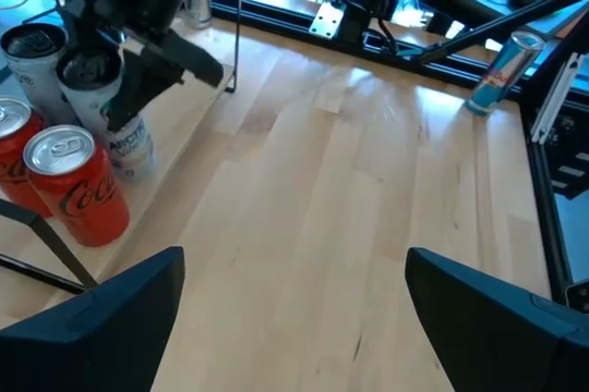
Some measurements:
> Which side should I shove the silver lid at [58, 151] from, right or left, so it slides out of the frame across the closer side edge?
Right
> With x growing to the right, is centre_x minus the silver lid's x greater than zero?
Yes
